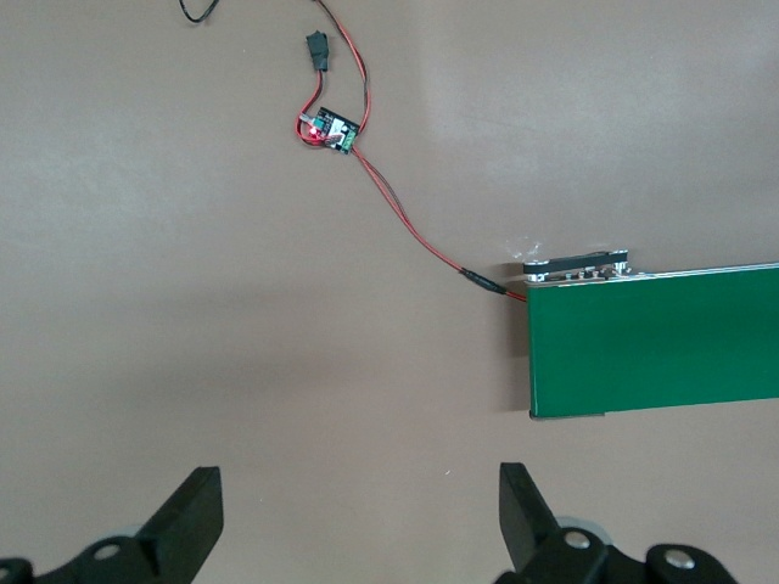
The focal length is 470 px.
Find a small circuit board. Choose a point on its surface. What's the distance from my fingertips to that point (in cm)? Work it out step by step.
Where the fingertips would meet: at (363, 475), depth ≈ 16.4 cm
Small circuit board: at (336, 130), depth ≈ 52.5 cm
Ahead = object depth − fingertip depth = 52.5 − 16.4 = 36.1 cm
Right of the fingertips ≈ -5.3 cm
Down from the fingertips ≈ -24.8 cm
Distance = √(ahead² + right² + down²) = √(36.1² + (-5.3)² + (-24.8)²) = 44.1 cm
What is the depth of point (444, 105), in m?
0.528
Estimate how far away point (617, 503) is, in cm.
62.4
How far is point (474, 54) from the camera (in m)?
0.517
